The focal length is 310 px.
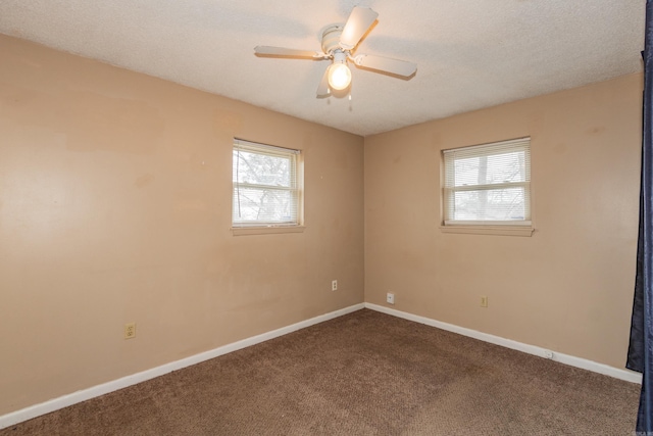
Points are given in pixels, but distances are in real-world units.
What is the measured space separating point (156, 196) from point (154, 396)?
1.51m

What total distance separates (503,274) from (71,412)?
373 centimetres

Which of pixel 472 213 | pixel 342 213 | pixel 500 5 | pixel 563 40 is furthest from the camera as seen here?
pixel 342 213

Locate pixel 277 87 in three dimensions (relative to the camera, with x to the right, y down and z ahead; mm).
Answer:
(-436, -1152, 2764)

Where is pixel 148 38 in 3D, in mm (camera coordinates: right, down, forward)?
(-1162, -1172, 2045)

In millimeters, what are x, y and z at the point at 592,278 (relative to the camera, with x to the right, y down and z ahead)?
(2257, 511, 2662)

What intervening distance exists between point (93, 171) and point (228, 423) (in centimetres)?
200

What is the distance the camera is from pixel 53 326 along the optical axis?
2.13 m

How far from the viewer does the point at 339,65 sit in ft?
5.90

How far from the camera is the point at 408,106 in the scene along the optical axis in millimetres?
3250

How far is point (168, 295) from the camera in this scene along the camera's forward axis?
2.64 metres

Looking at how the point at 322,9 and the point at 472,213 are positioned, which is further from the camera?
the point at 472,213

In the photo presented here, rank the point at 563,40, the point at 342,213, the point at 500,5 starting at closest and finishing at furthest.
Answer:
the point at 500,5 < the point at 563,40 < the point at 342,213

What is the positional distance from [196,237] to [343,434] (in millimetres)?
1931

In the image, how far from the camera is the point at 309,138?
3.75 metres

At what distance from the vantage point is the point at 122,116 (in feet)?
7.95

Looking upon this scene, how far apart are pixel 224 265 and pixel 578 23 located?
3.16m

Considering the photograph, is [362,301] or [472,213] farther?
[362,301]

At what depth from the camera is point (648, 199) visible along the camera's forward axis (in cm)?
131

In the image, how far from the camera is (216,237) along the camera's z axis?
116 inches

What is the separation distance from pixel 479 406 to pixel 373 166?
2978mm

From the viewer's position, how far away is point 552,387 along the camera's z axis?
7.82ft
